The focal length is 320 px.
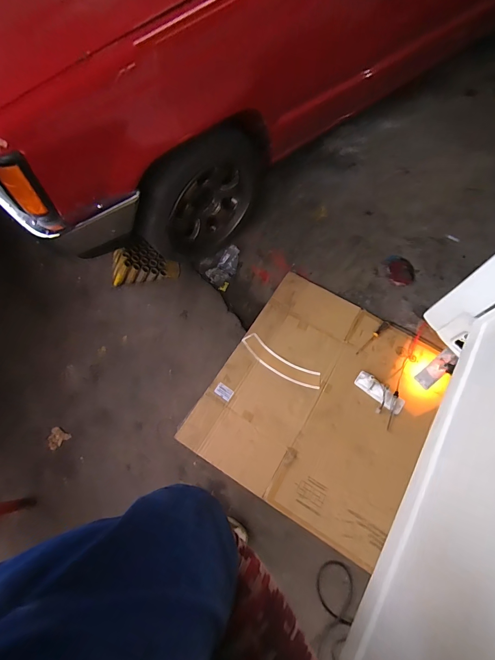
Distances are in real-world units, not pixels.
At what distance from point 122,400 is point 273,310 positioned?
2.683 feet

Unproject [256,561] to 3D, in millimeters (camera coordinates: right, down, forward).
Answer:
(9, 216, 300)

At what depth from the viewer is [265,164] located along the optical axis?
1.630 metres

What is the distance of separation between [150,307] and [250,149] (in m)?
0.883

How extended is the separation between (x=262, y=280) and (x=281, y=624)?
5.020 ft

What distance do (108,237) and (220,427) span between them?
2.962ft

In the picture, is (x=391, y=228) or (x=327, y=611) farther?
(x=391, y=228)

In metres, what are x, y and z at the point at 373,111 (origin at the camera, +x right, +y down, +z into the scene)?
(0.824, -1.434, 2.104)

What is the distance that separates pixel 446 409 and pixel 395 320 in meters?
1.004

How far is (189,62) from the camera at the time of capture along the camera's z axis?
1.417 meters

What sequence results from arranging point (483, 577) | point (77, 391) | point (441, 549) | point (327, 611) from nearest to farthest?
1. point (483, 577)
2. point (441, 549)
3. point (327, 611)
4. point (77, 391)

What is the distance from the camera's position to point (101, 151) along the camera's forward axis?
1.149 metres

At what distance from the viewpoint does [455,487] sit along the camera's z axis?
559 millimetres

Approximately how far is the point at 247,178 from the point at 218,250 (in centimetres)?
38.3

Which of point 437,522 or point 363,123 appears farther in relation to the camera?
point 363,123

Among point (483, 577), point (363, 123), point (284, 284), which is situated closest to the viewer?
point (483, 577)

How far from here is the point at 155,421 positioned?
137.1 cm

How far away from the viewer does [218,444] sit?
4.427 ft

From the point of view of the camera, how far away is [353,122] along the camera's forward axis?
2086 millimetres

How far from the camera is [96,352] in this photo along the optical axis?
1.494m

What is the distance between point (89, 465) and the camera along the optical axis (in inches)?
51.25

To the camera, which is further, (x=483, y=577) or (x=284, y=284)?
(x=284, y=284)

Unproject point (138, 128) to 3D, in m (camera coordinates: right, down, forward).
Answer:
(-0.442, -0.821, 1.307)
